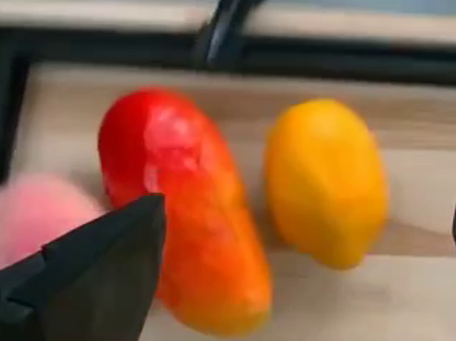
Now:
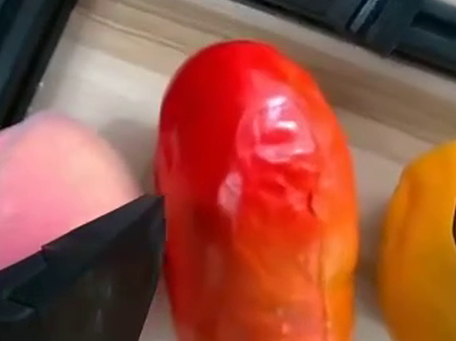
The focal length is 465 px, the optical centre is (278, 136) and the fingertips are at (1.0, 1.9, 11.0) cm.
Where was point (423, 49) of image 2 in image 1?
[256, 64]
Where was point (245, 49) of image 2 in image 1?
[142, 94]
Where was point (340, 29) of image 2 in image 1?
[200, 67]
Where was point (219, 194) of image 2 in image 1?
[147, 180]
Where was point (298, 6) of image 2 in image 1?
[170, 60]
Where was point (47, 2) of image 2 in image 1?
[4, 106]
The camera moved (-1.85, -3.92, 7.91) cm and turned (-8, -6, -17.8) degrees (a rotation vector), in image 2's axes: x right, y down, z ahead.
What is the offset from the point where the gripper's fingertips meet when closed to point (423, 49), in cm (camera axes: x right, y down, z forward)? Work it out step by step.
Match in image 1: (256, 64)
Lens distortion: small
With the camera's turn undone = (256, 64) rotated by (8, 6, 17.8) degrees = (338, 0)
Disparity in x = 338 - 423 = -85 px
Pixels from centre = 338 - 278 = 60 px
Depth = (focal length × move right - pixels from centre × move ahead) / disparity = (465 × (-1.85) - 60 × 7.91) / (-85) = (-860.25 - 474.6) / (-85) = -1334.85 / (-85) = 15.7 cm
Right of the camera = (x - centre x) × depth / focal length = (423 - 278) × 15.7 / 465 = 4.9 cm
Down from the camera = (y - centre y) × depth / focal length = (49 - 136) × 15.7 / 465 = -2.9 cm
Offset = (right, down, depth) - fingertips = (4.9, -2.9, 15.7) - (1.0, 1.9, 11.0) = (3.9, -4.8, 4.7) cm
Between the fingers? no
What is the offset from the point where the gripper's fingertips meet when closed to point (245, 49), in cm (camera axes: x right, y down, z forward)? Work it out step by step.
Match in image 1: (142, 94)
Lens distortion: small
With the camera's turn undone = (142, 94) rotated by (8, 6, 17.8) degrees = (219, -3)
Disparity in y = -3 - 49 = -52 px
Pixels from centre = -3 - 136 = -139 px
Depth = (focal length × move down - pixels from centre × move ahead) / disparity = (465 × (-3.92) - (-139) × 7.91) / (-52) = (-1822.8 - (-1099.49)) / (-52) = -723.31 / (-52) = 13.9 cm
Right of the camera = (x - centre x) × depth / focal length = (245 - 278) × 13.9 / 465 = -1.0 cm
Down from the camera = (y - centre y) × depth / focal length = (49 - 136) × 13.9 / 465 = -2.6 cm
Offset = (right, down, depth) - fingertips = (-1.0, -2.6, 13.9) - (1.0, 1.9, 11.0) = (-2.0, -4.5, 2.9) cm
Between the fingers? no
